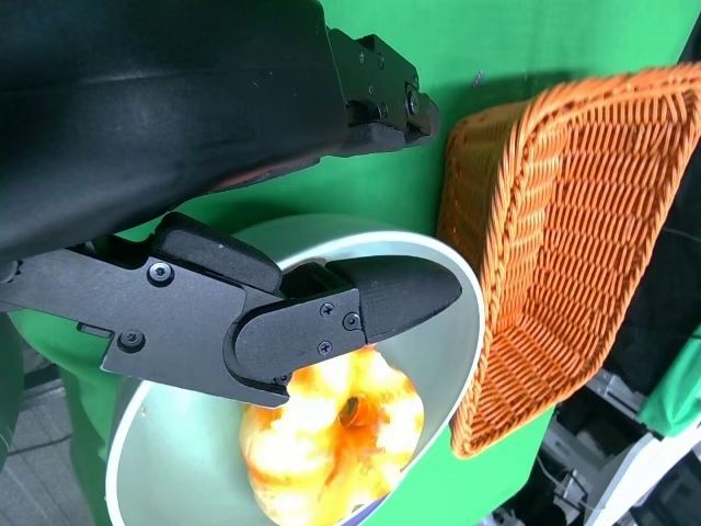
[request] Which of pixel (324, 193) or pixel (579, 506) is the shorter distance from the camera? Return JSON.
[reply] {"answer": "pixel (324, 193)"}
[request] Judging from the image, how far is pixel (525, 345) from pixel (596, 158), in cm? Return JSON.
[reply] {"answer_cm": 19}
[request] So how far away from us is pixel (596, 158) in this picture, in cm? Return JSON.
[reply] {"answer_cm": 34}
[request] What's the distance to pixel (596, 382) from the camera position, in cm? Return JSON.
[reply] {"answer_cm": 97}
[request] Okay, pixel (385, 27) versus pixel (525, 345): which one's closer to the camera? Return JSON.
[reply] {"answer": "pixel (385, 27)"}
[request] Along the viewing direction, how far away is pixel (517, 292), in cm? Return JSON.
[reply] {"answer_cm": 41}
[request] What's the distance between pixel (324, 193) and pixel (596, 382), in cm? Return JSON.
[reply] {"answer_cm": 95}
